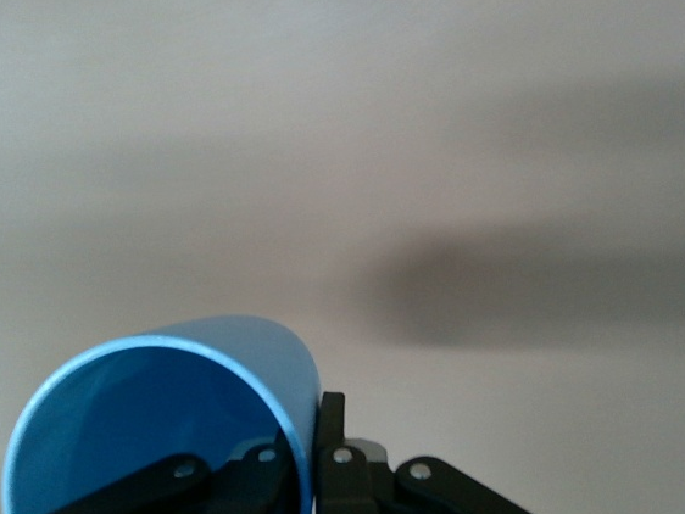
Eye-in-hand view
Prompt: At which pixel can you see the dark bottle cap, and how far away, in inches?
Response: I don't see any dark bottle cap in this image.

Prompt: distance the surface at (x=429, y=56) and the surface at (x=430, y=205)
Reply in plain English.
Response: roughly 3.1 in

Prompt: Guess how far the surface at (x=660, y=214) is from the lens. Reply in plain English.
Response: Approximately 9.1 in.

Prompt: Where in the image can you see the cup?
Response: (x=157, y=425)

